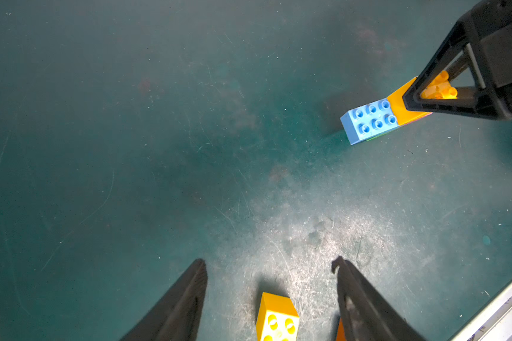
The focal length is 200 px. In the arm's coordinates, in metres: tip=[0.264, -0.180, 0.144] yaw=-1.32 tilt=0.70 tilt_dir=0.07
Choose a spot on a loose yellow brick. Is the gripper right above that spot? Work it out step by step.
Loose yellow brick: pixel (276, 318)
Going straight down, the gripper lands at: (254, 236)
Gap right in the image ~ 0.019 m
Gap up in the image ~ -0.061 m
Image right, in the arm's axes = (cos(yaw), sin(yaw)) = (cos(-1.32), sin(-1.32)) = (0.248, -0.969)
Image up, in the arm's axes = (-sin(yaw), cos(yaw)) = (0.969, 0.248)
Move = gap right * image right + gap up * image up = 0.019 * (0.248, -0.969) + (-0.061) * (0.969, 0.248) = (-0.054, -0.034) m
New position = tip + move = (0.264, -0.180) + (-0.054, -0.034) = (0.210, -0.214) m
Length of the move = sqrt((-0.054)**2 + (-0.034)**2) = 0.064 m
Lined up (within 0.02 m)? 0.064 >= 0.02, so no
